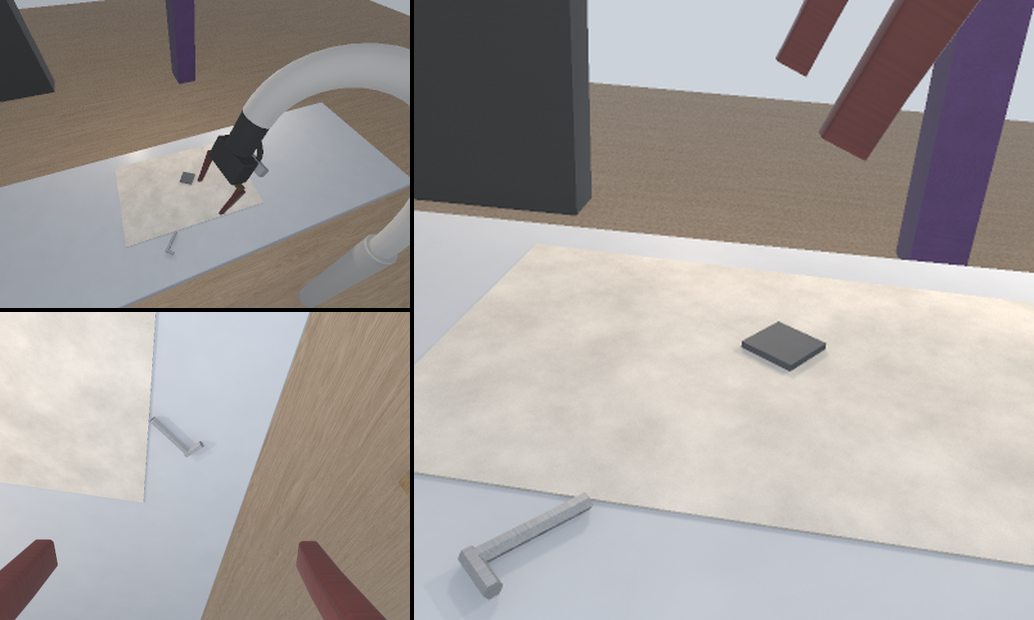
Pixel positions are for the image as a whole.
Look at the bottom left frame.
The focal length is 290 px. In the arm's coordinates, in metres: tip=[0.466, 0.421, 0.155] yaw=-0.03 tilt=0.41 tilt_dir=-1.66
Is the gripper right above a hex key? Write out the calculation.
Hex key: at (175, 439)
Going straight down, the gripper lands at: (200, 347)
Gap right in the image ≈ -0.030 m
Gap up in the image ≈ -0.109 m
Image right, in the arm's axes = (cos(yaw), sin(yaw)) = (cos(-0.03), sin(-0.03)) = (1.000, -0.030)
Image up, in the arm's axes = (-sin(yaw), cos(yaw)) = (0.030, 1.000)
Move = gap right × image right + gap up × image up = -0.030 × (1.000, -0.030) + (-0.109) × (0.030, 1.000) = (-0.033, -0.108) m
New position = tip + move = (0.466, 0.421) + (-0.033, -0.108) = (0.433, 0.313) m
Distance to move = √((-0.033)² + (-0.108)²) = 0.113 m
Lined up (within 0.02 m)? 0.113 ≥ 0.02, so no
